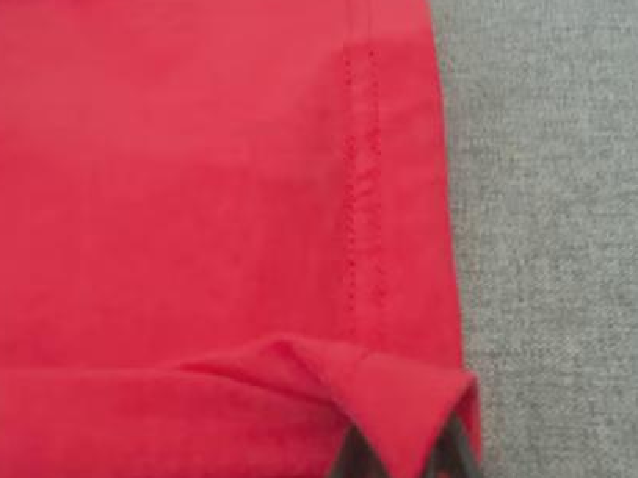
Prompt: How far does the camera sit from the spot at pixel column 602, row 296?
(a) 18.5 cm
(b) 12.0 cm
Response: b

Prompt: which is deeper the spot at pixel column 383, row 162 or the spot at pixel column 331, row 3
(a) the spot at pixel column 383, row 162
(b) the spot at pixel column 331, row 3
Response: b

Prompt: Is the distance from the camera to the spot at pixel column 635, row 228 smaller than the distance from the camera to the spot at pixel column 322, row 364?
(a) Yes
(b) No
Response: b

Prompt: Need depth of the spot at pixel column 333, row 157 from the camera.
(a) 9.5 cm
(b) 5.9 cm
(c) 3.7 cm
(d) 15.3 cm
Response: d

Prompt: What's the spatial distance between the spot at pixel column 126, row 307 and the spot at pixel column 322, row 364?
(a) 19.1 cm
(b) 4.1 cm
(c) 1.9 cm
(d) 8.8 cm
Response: b

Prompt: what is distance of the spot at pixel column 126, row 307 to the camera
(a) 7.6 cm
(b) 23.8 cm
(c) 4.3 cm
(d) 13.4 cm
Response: d

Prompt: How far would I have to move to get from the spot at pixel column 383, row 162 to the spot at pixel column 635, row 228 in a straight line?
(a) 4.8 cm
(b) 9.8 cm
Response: a

